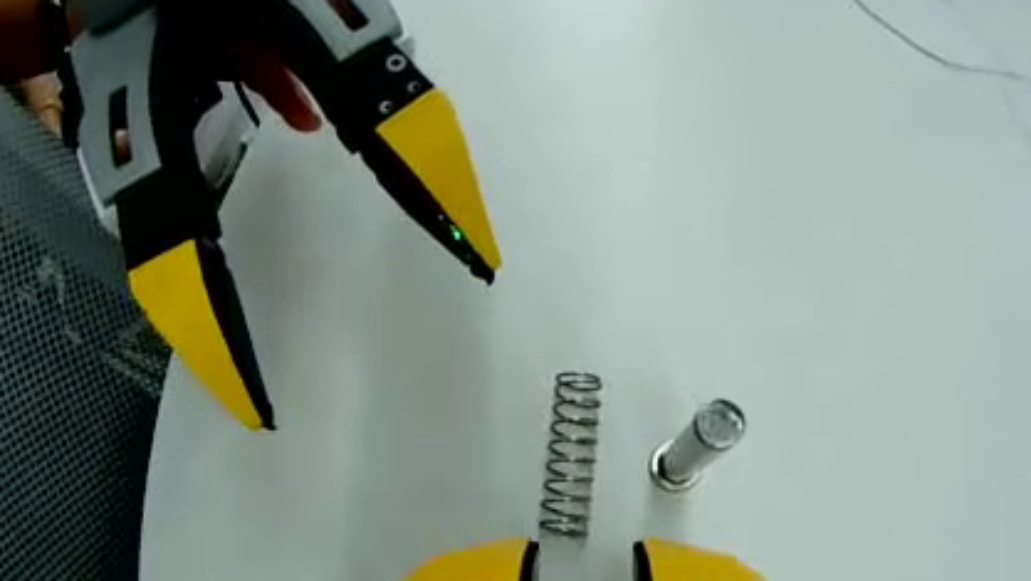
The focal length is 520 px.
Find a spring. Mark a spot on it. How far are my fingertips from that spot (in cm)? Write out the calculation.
Where the fingertips would meet: pixel (603, 538), depth ≈ 12.5 cm
Spring: pixel (574, 448), depth ≈ 16.0 cm
Forward = object depth - fingertip depth = 16.0 - 12.5 = 3.5 cm
Right of the fingertips ≈ -0.8 cm
Down from the fingertips ≈ -1.5 cm
Total distance = sqrt(forward^2 + right^2 + down^2) = sqrt(3.5^2 + (-0.8)^2 + (-1.5)^2) = 3.9 cm
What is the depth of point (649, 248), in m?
0.20
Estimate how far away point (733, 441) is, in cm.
10.9
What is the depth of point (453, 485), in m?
0.16
